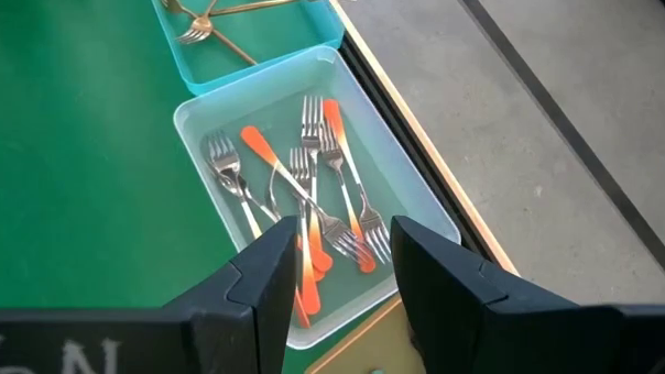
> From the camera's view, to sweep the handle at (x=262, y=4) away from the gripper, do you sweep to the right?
no
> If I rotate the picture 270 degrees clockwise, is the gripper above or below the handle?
above
